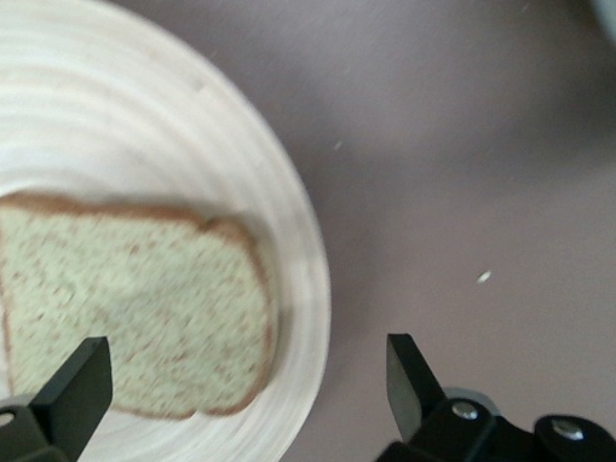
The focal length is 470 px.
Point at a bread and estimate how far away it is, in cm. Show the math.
Pixel: (165, 281)
Endpoints: (1, 295), (275, 324)
Size in pixels = sqrt((275 - 1)^2 + (324 - 295)^2) = 276 px
Physical size ≈ 13.7 cm
Distance = focal length * physical size / size in pixels = 470 * 13.7 / 276 = 23.3 cm
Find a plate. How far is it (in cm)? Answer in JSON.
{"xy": [28, 86], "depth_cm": 21.5}
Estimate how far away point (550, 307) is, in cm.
26.1
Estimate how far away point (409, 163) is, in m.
0.246
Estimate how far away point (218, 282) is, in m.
0.223
